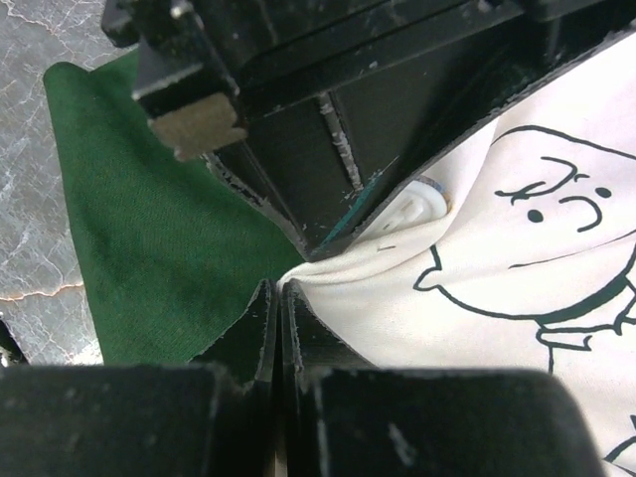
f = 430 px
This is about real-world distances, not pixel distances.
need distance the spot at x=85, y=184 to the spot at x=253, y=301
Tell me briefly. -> 4.1 inches or so.
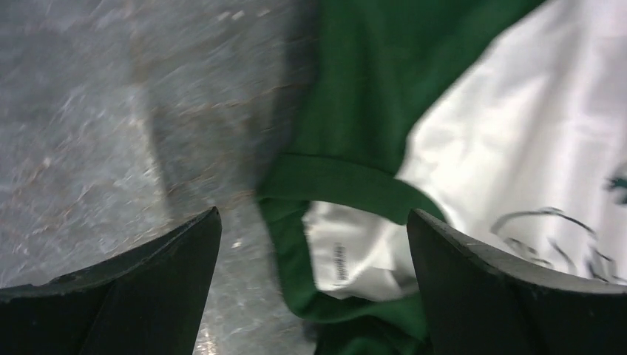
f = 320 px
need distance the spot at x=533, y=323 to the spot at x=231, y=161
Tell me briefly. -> 6.3 inches or so.
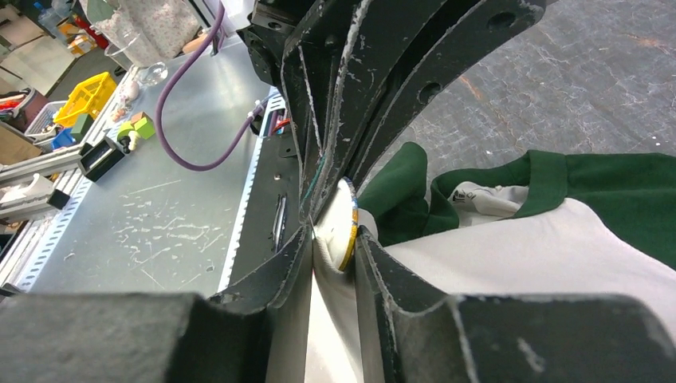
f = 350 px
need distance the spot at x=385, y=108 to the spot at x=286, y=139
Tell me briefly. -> 13.7 inches or so.
